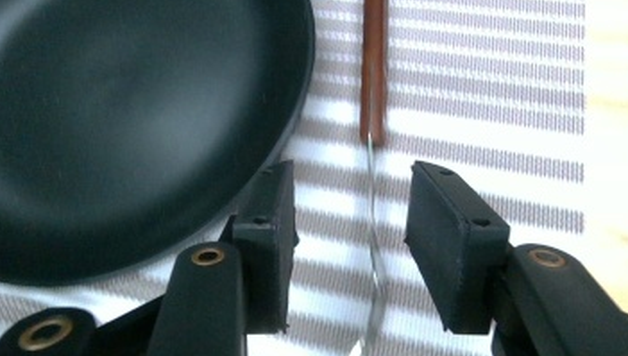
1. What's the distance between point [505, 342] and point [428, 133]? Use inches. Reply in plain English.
Measured in 3D, the distance from point [505, 342] to point [428, 133] is 4.9 in.
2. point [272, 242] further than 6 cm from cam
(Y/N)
Y
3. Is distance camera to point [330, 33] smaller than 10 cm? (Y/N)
N
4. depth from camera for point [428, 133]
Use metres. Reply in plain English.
In this image, the depth of point [428, 133] is roughly 0.183 m.
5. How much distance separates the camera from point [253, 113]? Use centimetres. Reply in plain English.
In this image, the depth of point [253, 113] is roughly 18.2 cm.
